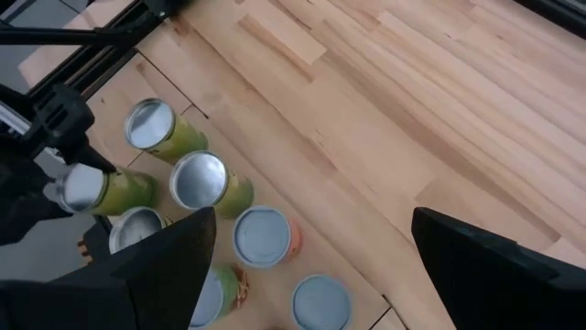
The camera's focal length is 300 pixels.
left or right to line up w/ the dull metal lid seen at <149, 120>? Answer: Left, no doubt.
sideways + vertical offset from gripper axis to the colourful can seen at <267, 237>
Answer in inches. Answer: Move 1.4 in left and 5.0 in down.
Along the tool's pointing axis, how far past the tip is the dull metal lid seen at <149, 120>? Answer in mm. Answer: Still 270 mm.
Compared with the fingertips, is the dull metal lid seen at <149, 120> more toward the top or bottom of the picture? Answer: The dull metal lid seen at <149, 120> is nearer the top of the picture than the fingertips.
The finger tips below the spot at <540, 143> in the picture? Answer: Yes.
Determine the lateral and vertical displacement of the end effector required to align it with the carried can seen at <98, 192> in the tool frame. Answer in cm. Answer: Go 23.6 cm left and 9.4 cm down.
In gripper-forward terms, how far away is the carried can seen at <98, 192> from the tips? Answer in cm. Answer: About 21.6 cm.
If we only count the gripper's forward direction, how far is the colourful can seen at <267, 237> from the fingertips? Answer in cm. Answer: The colourful can seen at <267, 237>: 17.4 cm.
